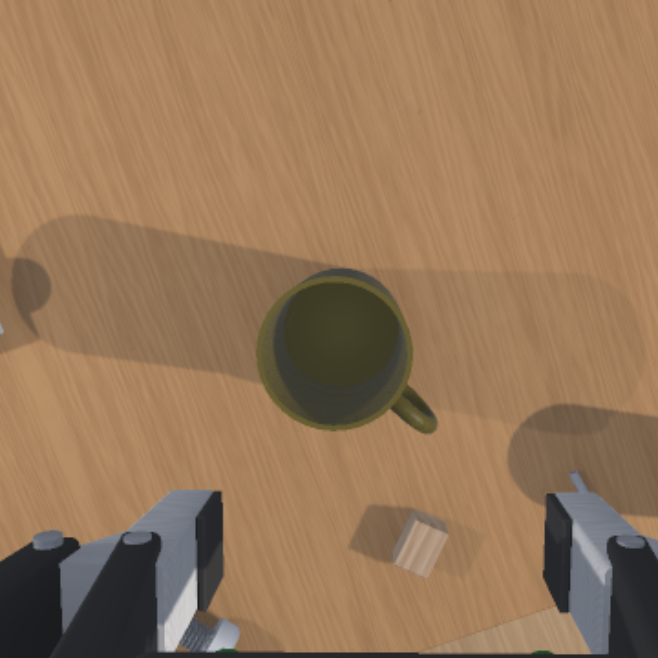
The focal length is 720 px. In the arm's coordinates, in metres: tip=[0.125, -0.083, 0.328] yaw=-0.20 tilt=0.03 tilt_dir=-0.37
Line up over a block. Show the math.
Block: pixel (419, 543)
Going straight down, the gripper lands at: (371, 335)
Gap right in the picture ≈ 0.033 m
Gap up in the picture ≈ -0.136 m
Picture right, in the arm's axes = (cos(yaw), sin(yaw)) = (cos(-0.20), sin(-0.20)) = (0.980, -0.199)
Picture up, in the arm's axes = (-sin(yaw), cos(yaw)) = (0.199, 0.980)
Move = gap right * picture right + gap up * picture up = 0.033 * (0.980, -0.199) + (-0.136) * (0.199, 0.980) = (0.005, -0.140) m
Goal = tip + move = (0.125, -0.083) + (0.005, -0.140) = (0.130, -0.223) m
Distance to move = sqrt(0.005^2 + (-0.140)^2) = 0.140 m
Lined up already (within 0.02 m)? 0.140 >= 0.02, so no
